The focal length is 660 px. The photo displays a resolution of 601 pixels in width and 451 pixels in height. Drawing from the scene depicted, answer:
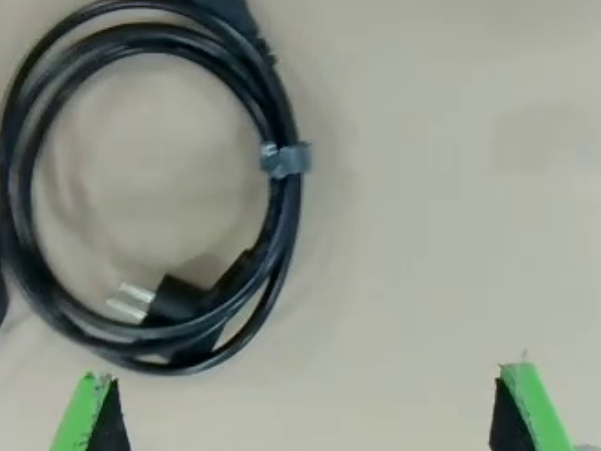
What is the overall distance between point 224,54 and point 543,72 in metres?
0.143

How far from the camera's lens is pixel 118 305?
1.039 feet

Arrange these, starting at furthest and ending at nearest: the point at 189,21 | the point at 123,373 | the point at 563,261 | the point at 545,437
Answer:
the point at 123,373 > the point at 563,261 > the point at 189,21 > the point at 545,437

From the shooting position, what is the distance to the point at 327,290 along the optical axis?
1.025 ft

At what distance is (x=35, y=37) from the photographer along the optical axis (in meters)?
0.286

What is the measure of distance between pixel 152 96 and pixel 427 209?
5.34 inches

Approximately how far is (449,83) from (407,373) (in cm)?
14.2

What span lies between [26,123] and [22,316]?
0.099 metres

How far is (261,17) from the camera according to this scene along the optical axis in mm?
282

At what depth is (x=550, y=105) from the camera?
28.7 cm

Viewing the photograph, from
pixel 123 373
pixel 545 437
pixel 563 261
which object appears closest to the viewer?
pixel 545 437

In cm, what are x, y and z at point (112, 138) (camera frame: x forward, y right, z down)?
(29.7, -8.7, -4.0)

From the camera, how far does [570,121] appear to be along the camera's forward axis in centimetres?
28.9

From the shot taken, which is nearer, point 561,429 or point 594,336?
point 561,429

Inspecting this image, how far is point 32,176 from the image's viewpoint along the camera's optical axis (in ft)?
0.984

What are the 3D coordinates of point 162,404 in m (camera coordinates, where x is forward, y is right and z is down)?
(0.330, -0.072, 0.092)

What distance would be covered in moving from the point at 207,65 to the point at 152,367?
0.138 meters

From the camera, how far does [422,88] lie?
288 mm

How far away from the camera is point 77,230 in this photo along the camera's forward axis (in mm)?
309

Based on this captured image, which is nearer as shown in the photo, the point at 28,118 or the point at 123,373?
the point at 28,118

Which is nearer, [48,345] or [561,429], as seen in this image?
[561,429]

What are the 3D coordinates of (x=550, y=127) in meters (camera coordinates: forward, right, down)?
(0.290, 0.115, -0.045)
